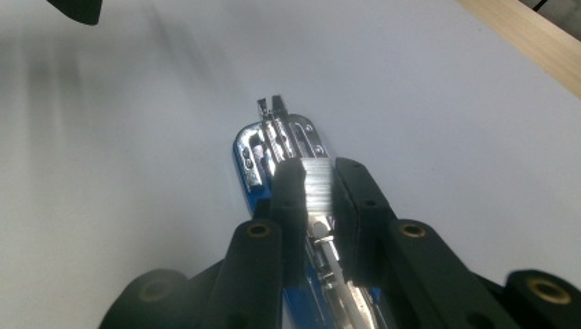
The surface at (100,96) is 0.0 centimeters above the table.
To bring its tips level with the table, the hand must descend 6.9 centimeters.
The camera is 16.7 centimeters above the table.
